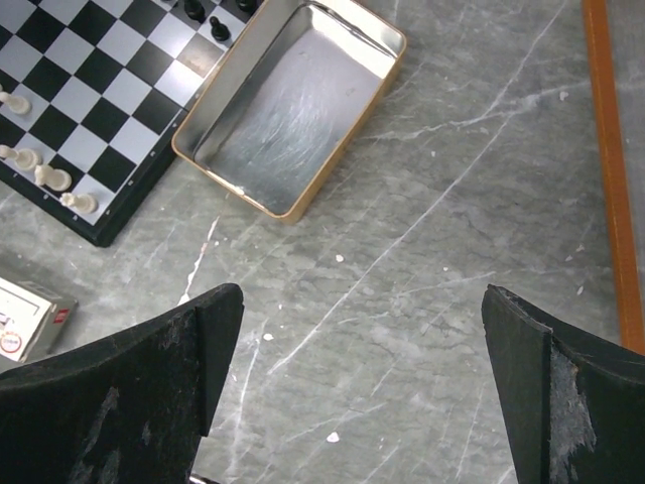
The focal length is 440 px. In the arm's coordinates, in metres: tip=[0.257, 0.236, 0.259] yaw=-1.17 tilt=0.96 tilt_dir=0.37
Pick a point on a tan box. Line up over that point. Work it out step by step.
Tan box: at (3, 310)
Spot straight below the gripper: (360, 285)
Error right in the picture ~ -0.288 m
Error up in the picture ~ -0.021 m
Picture right, in the arm's axes = (cos(yaw), sin(yaw)) = (cos(-1.17), sin(-1.17)) = (0.390, -0.921)
Picture up, in the arm's axes = (-sin(yaw), cos(yaw)) = (0.921, 0.390)
Move = error right * picture right + error up * picture up = -0.288 * (0.390, -0.921) + (-0.021) * (0.921, 0.390) = (-0.132, 0.257) m
Goal = tip + move = (0.257, 0.236) + (-0.132, 0.257) = (0.125, 0.493) m
Length of the move = sqrt((-0.132)**2 + 0.257**2) = 0.289 m
Already lined up (within 0.02 m)? 0.289 >= 0.02, so no
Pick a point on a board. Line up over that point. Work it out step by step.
Board: at (110, 61)
Spot straight below the gripper: (360, 285)
Error right in the picture ~ -0.225 m
Error up in the picture ~ 0.197 m
Picture right, in the arm's axes = (cos(yaw), sin(yaw)) = (cos(-1.17), sin(-1.17)) = (0.390, -0.921)
Picture up, in the arm's axes = (-sin(yaw), cos(yaw)) = (0.921, 0.390)
Move = error right * picture right + error up * picture up = -0.225 * (0.390, -0.921) + 0.197 * (0.921, 0.390) = (0.094, 0.284) m
Goal = tip + move = (0.257, 0.236) + (0.094, 0.284) = (0.351, 0.520) m
Length of the move = sqrt(0.094**2 + 0.284**2) = 0.299 m
Already lined up (within 0.02 m)? 0.299 >= 0.02, so no
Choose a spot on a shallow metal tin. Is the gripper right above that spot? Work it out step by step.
Shallow metal tin: at (305, 73)
Spot straight below the gripper: (360, 285)
Error right in the picture ~ -0.053 m
Error up in the picture ~ 0.197 m
Picture right, in the arm's axes = (cos(yaw), sin(yaw)) = (cos(-1.17), sin(-1.17)) = (0.390, -0.921)
Picture up, in the arm's axes = (-sin(yaw), cos(yaw)) = (0.921, 0.390)
Move = error right * picture right + error up * picture up = -0.053 * (0.390, -0.921) + 0.197 * (0.921, 0.390) = (0.161, 0.126) m
Goal = tip + move = (0.257, 0.236) + (0.161, 0.126) = (0.418, 0.362) m
Length of the move = sqrt(0.161**2 + 0.126**2) = 0.204 m
Lined up (within 0.02 m)? 0.204 >= 0.02, so no
